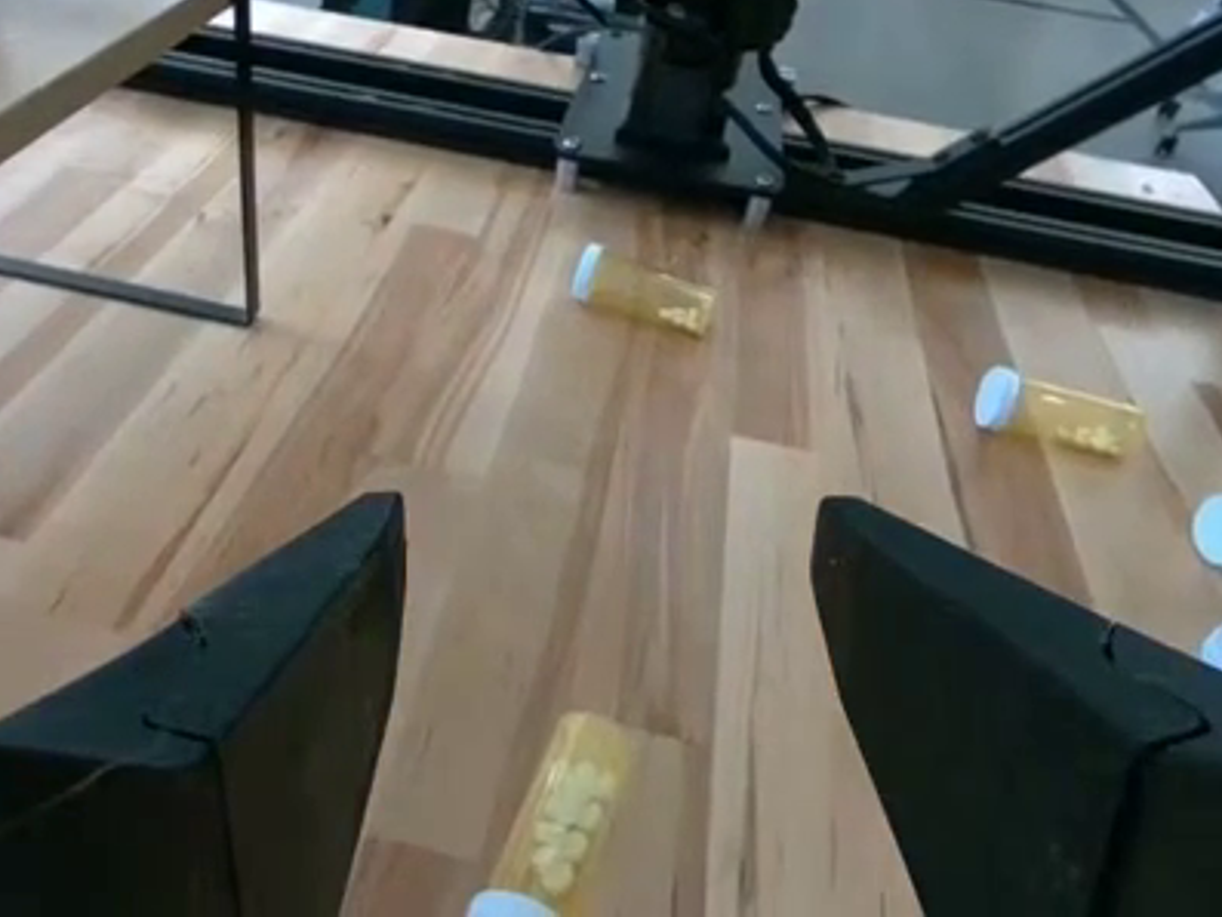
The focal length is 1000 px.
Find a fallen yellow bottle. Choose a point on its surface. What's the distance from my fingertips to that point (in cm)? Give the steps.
Where the fingertips would meet: at (631, 545), depth ≈ 11.0 cm
Fallen yellow bottle: at (570, 801), depth ≈ 26.6 cm
Ahead = object depth - fingertip depth = 26.6 - 11.0 = 15.6 cm
Right of the fingertips ≈ -0.2 cm
Down from the fingertips ≈ 9.6 cm
Distance = sqrt(ahead^2 + right^2 + down^2) = sqrt(15.6^2 + (-0.2)^2 + 9.6^2) = 18.3 cm
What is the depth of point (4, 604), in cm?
29.3
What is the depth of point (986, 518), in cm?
37.6
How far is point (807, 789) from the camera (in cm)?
27.7
